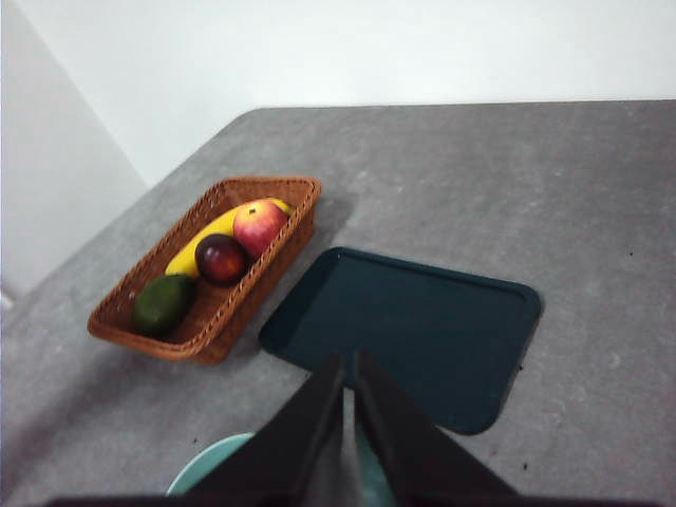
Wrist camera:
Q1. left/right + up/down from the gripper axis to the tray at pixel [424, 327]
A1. Move the gripper 8 centimetres to the right and 17 centimetres down.

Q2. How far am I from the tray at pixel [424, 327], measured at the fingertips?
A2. It's 37 centimetres.

